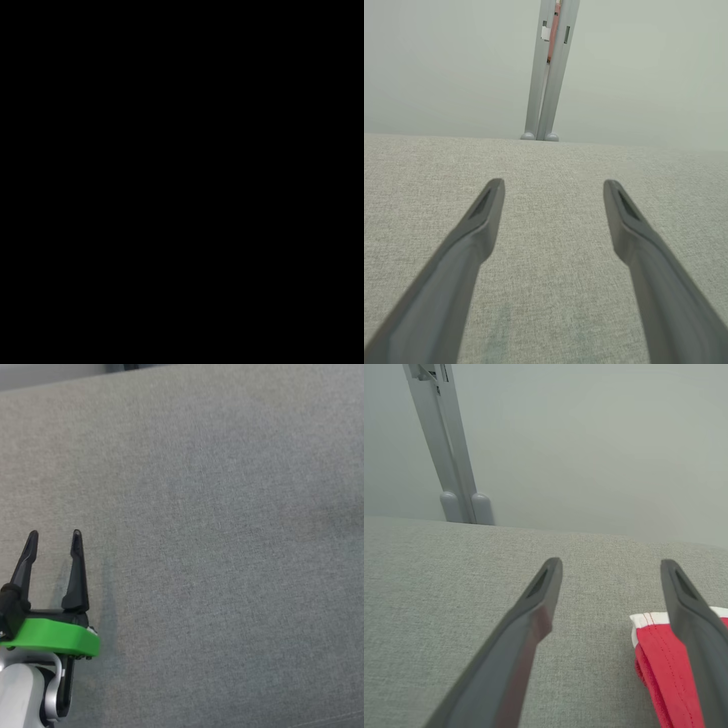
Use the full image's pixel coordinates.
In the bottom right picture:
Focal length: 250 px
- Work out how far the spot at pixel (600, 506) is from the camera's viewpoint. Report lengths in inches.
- About 24 in.
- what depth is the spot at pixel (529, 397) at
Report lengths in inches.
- 19 in or so.
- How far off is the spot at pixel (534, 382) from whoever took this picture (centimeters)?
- 45 cm or so.
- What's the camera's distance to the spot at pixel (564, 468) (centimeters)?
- Its depth is about 56 cm.
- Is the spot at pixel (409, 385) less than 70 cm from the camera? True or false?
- true
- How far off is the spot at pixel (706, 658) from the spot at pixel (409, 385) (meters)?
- Estimated: 0.60 m.
